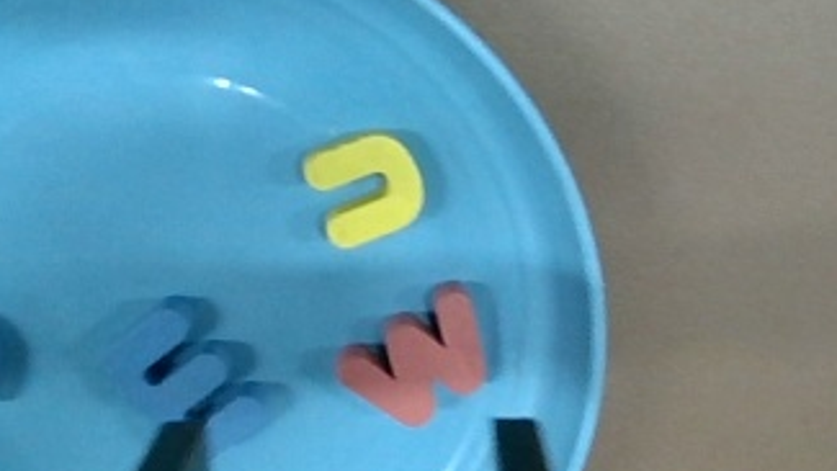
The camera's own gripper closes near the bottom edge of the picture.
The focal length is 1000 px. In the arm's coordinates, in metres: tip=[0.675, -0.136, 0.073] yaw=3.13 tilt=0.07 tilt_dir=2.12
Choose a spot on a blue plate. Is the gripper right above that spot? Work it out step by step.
Blue plate: at (45, 124)
Where the gripper would land: (355, 303)
Error right in the image ≈ -0.069 m
Error up in the image ≈ 0.044 m
Image right, in the arm's axes = (cos(yaw), sin(yaw)) = (cos(3.13), sin(3.13)) = (-1.000, 0.012)
Image up, in the arm's axes = (-sin(yaw), cos(yaw)) = (-0.012, -1.000)
Move = error right × image right + error up × image up = -0.069 × (-1.000, 0.012) + 0.044 × (-0.012, -1.000) = (0.068, -0.045) m
Target = tip + move = (0.675, -0.136) + (0.068, -0.045) = (0.743, -0.181) m
Length of the move = √(0.068² + (-0.045)²) = 0.082 m
Lined up (within 0.02 m)? 0.082 ≥ 0.02, so no
